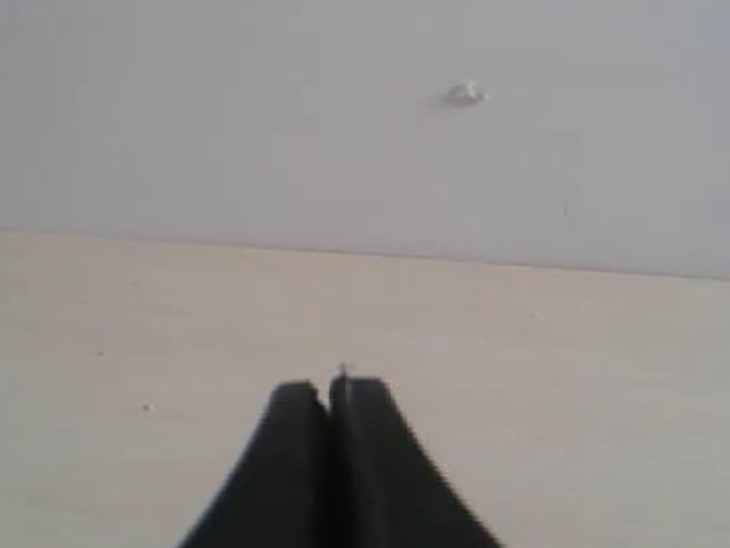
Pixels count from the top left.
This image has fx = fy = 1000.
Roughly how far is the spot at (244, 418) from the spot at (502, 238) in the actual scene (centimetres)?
27.2 centimetres

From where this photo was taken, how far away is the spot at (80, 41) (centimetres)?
62.9 centimetres

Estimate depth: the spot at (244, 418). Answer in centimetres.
52.2 centimetres

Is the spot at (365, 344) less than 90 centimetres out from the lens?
yes

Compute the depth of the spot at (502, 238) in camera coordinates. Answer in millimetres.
719 millimetres

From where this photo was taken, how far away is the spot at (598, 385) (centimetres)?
59.5 centimetres

